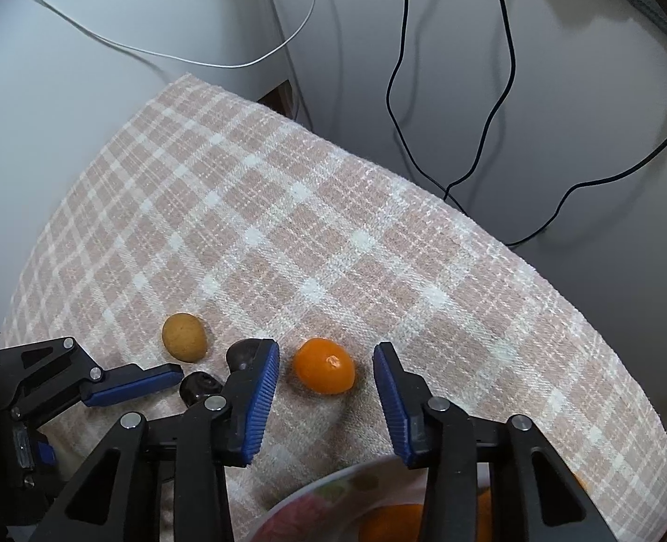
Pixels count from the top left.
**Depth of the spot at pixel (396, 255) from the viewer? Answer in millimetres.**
Around 152 mm.

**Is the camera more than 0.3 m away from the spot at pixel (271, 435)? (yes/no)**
No.

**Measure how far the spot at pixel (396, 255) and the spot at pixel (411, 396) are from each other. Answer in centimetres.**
It comes to 8.4 cm.

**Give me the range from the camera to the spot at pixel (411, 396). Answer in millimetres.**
It's about 84 mm away.

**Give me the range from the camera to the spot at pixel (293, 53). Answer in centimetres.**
34.7 cm from the camera.

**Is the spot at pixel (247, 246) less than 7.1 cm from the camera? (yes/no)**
No.

